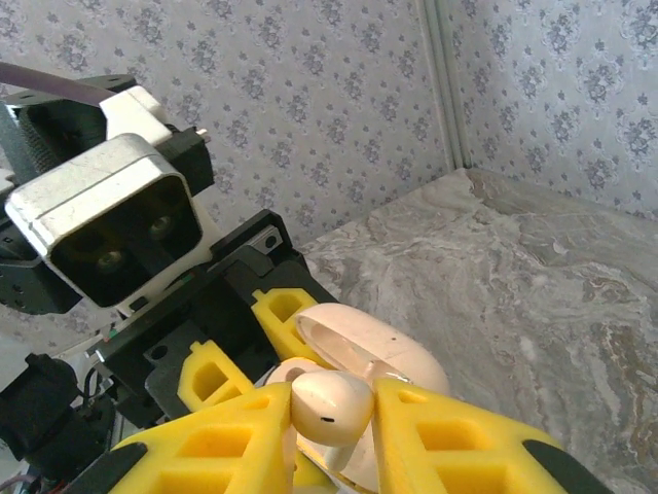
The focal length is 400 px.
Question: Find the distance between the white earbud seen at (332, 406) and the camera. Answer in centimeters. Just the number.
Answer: 7.9

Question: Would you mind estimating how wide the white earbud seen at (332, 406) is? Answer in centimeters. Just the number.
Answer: 1.6

